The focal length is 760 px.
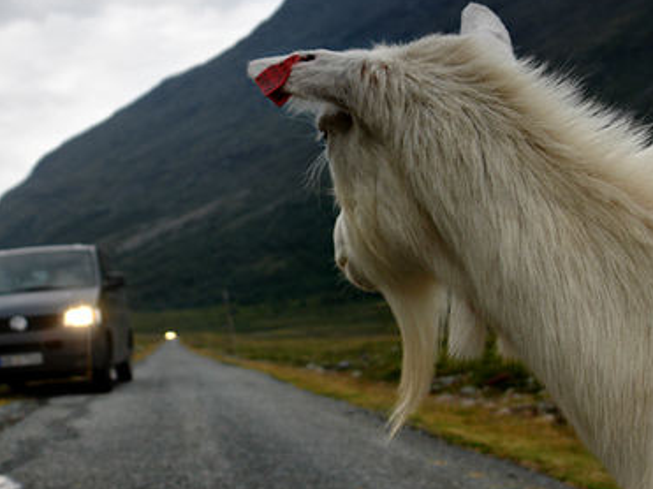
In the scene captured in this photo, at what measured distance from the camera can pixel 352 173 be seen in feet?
7.36

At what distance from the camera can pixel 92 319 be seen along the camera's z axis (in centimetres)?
1383

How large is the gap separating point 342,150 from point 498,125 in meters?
0.45

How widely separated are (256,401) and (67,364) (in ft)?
11.6

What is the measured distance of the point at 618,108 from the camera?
2422mm

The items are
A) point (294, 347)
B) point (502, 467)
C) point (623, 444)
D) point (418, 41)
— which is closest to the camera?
point (623, 444)

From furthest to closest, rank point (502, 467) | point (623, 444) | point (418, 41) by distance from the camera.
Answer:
point (502, 467)
point (418, 41)
point (623, 444)

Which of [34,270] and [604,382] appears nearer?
[604,382]

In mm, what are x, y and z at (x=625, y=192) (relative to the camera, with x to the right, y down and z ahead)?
(778, -141, 2047)

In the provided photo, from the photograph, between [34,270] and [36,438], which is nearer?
[36,438]

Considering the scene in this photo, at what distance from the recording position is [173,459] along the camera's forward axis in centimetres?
780

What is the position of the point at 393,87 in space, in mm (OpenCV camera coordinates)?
(187, -448, 2132)

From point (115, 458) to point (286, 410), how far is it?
4779mm

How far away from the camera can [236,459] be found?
781 cm

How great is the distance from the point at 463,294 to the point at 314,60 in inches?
32.0

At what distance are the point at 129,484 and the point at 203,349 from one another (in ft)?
169

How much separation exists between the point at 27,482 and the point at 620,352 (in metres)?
6.27

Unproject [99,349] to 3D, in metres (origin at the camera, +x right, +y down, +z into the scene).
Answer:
(-4.31, 1.97, 14.18)

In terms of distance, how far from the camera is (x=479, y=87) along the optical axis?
2186 mm

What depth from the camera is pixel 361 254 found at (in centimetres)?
239

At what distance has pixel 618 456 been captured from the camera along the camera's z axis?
1989mm

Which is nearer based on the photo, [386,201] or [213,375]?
[386,201]

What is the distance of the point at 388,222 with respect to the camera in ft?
7.32
